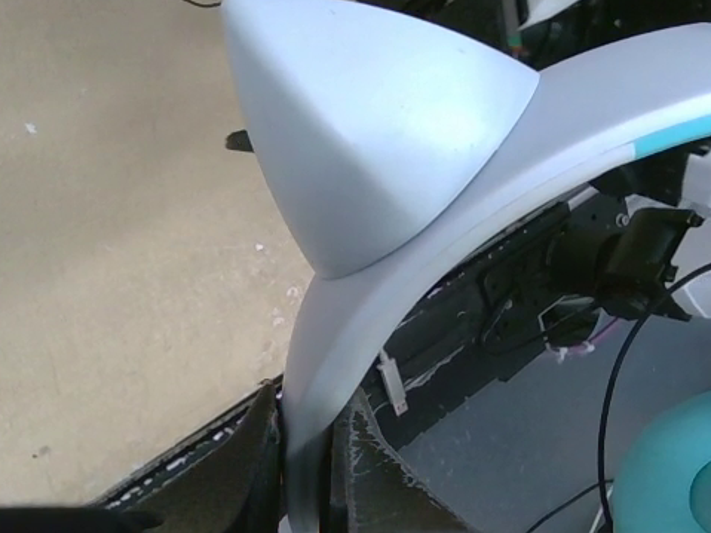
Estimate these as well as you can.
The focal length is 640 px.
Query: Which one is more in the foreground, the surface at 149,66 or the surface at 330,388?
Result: the surface at 330,388
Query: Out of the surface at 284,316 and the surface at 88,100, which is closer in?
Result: the surface at 88,100
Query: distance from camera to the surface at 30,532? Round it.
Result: 3 cm
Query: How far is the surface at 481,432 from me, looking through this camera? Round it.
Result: 60 cm
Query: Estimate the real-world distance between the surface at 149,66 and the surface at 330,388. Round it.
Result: 36 cm
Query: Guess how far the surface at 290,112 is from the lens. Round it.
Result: 10 cm
